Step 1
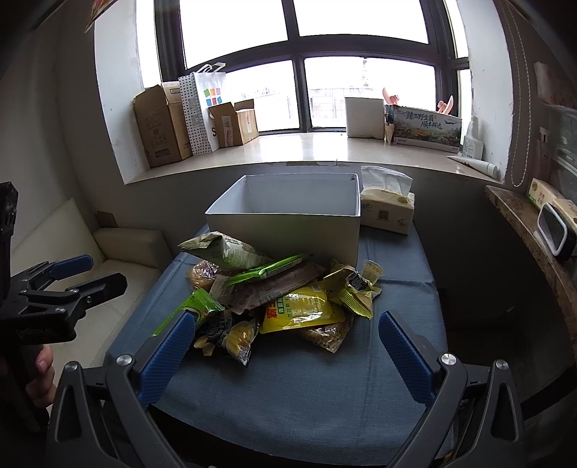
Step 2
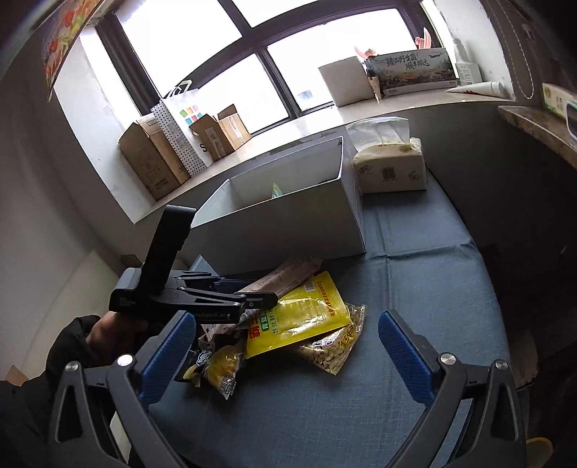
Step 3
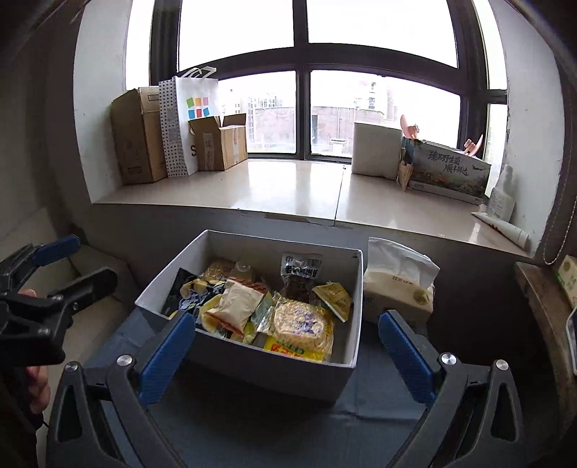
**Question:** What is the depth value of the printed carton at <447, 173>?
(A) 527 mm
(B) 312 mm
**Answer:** (A) 527 mm

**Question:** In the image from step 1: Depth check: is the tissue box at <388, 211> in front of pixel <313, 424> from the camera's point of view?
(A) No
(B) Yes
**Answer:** (A) No

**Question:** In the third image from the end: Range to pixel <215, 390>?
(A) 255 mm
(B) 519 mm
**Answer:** (A) 255 mm

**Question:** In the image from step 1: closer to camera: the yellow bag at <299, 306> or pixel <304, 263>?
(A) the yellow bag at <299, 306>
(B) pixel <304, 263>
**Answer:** (A) the yellow bag at <299, 306>

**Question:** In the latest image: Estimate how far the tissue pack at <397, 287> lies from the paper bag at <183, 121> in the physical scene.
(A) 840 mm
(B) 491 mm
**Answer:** (A) 840 mm

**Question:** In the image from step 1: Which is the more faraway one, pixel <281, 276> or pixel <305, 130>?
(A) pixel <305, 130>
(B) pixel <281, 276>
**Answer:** (A) pixel <305, 130>

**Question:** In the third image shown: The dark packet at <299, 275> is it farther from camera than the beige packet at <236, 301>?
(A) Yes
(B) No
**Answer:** (A) Yes

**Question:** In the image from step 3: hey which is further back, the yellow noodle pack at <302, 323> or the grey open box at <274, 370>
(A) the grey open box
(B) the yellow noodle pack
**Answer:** (B) the yellow noodle pack

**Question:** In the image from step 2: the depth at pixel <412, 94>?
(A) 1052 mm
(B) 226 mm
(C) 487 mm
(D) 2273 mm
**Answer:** (C) 487 mm

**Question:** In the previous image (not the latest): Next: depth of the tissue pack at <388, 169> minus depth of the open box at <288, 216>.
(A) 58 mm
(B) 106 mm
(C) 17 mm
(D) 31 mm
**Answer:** (A) 58 mm

